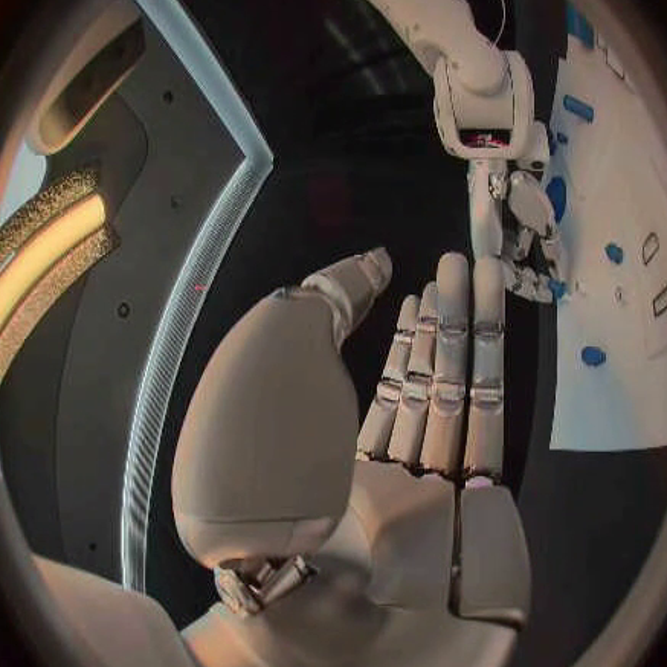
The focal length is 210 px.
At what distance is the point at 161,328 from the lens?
1096mm

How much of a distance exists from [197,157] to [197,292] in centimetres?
80.5

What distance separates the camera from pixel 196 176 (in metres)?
1.138

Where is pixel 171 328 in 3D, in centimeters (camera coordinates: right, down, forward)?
(-109.2, -3.0, 114.7)

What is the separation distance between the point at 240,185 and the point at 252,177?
0.116 metres

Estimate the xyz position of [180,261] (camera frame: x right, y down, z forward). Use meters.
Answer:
(-1.044, -0.393, 1.159)

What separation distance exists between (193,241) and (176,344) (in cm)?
57.2

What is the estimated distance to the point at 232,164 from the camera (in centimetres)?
131.1

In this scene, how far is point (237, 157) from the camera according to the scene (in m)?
1.325

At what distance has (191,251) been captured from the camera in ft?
3.945

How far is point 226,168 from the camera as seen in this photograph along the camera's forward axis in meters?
1.285

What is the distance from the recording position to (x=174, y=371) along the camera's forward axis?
1165mm

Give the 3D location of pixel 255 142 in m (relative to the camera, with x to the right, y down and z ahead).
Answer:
(-0.662, -1.267, 1.376)

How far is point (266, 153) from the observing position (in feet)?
4.715

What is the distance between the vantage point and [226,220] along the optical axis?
131.6 cm
